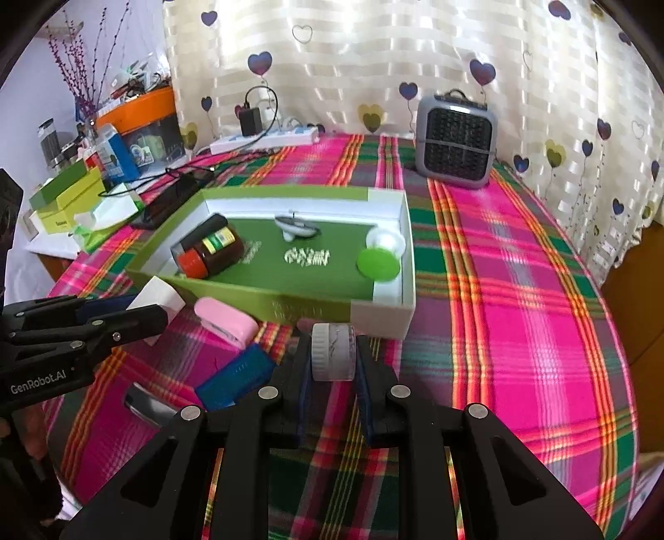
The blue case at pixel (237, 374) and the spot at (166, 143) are 63.4 centimeters apart.
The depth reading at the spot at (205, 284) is 15.8 centimeters.
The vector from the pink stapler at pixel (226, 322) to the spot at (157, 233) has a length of 14.2 centimeters.
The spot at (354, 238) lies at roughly 23.8 centimeters from the camera.
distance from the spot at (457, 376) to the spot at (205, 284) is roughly 17.7 centimeters
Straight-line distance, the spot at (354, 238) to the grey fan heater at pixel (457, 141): 21.2 centimeters.
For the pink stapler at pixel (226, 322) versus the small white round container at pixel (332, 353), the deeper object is the pink stapler.
